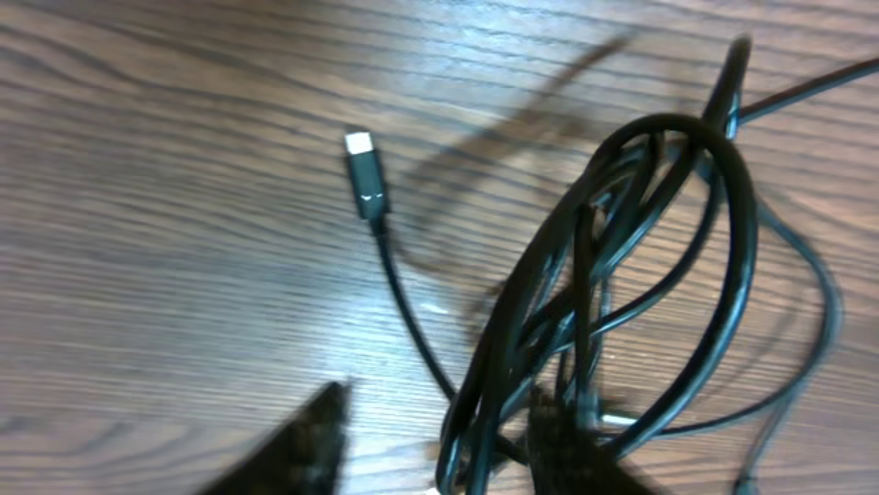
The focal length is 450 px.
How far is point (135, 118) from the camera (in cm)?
14.2
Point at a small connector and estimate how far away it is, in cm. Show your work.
Location: (364, 164)
Opposite edges: (356, 131), (377, 221)
Size in the image = √((377 − 356)² + (221 − 131)²) = 92 px
Physical size ≈ 3.3 cm
Depth = focal length × physical size ÷ size in the image = 450 × 3.3 ÷ 92 = 16.1 cm
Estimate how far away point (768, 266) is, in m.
0.208
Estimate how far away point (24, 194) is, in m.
0.148
